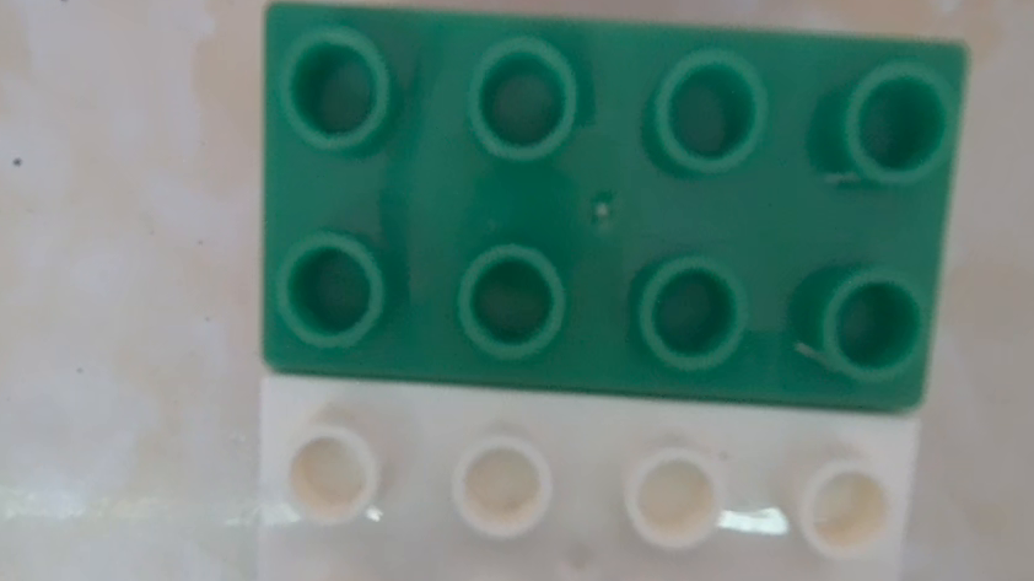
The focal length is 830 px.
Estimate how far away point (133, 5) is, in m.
0.11
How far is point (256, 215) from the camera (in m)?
0.12
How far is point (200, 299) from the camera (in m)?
0.12
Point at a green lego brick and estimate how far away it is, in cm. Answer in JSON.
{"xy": [579, 206], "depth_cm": 7.4}
